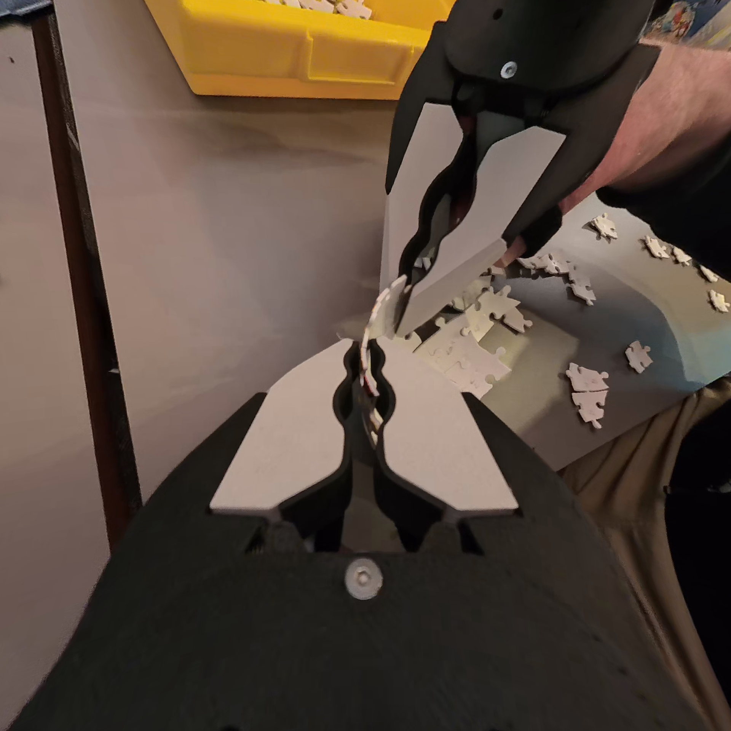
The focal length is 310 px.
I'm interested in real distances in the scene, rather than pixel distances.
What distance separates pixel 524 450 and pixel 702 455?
1.133ft

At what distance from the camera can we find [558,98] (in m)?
0.118

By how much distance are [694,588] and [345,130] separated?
0.435 m

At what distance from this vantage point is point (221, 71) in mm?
161

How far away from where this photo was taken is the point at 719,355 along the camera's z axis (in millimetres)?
356

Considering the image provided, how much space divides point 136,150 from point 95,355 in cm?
11.0

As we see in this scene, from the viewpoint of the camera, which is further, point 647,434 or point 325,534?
point 647,434

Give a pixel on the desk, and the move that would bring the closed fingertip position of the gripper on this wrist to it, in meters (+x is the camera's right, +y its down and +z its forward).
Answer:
[237, 237], offset (-0.071, -0.061, 0.027)

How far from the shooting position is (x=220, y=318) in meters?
0.154

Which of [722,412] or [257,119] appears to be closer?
[257,119]

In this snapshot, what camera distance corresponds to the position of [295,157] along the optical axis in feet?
0.657

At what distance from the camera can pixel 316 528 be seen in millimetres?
72

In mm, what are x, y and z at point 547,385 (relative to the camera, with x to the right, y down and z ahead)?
(137, 15, 231)

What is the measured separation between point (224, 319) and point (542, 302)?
0.244m

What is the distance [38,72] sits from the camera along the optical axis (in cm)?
16.4

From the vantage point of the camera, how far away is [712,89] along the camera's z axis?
0.484 ft

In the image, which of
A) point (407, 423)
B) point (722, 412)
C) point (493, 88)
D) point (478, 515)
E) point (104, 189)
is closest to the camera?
point (478, 515)

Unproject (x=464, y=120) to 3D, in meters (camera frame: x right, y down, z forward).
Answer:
(0.046, -0.113, 0.142)
